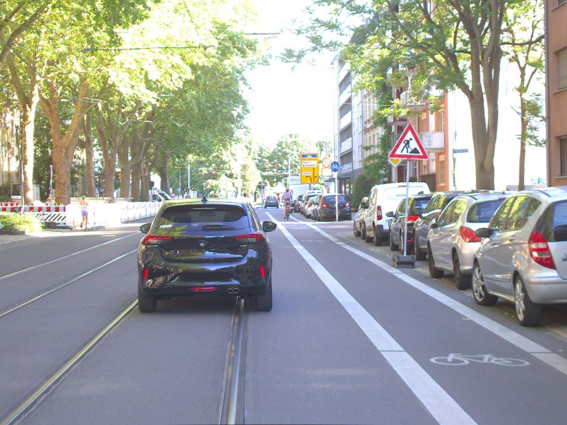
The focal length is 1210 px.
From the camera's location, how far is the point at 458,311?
51.9 feet

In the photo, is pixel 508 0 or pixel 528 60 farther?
pixel 528 60

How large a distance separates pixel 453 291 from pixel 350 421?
11017mm

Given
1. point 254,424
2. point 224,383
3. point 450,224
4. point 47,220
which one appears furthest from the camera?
point 47,220

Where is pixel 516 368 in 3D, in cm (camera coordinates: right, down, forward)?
(207, 138, 1082)

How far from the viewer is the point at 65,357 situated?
1124 centimetres

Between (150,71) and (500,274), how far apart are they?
50.6 meters

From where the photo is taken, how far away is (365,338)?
41.6 feet

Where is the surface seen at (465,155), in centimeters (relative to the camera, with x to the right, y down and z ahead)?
(953, -298, 6377)

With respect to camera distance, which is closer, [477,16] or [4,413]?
[4,413]

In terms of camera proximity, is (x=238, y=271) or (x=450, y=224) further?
(x=450, y=224)

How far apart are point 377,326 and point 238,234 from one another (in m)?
2.02

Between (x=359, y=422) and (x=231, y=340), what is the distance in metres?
4.39

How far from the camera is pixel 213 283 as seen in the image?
14.4m

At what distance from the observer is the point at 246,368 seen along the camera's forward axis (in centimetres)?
1046

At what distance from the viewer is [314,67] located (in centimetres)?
3821

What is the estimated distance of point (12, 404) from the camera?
8783 millimetres

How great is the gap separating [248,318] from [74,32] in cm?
4868

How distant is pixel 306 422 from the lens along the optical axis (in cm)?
804

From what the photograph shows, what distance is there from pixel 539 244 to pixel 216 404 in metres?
6.29

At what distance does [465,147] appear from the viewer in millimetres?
57937

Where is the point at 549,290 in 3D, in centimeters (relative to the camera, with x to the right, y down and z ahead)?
(297, 87, 1364)

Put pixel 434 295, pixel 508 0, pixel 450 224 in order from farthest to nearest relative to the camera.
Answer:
pixel 508 0
pixel 450 224
pixel 434 295
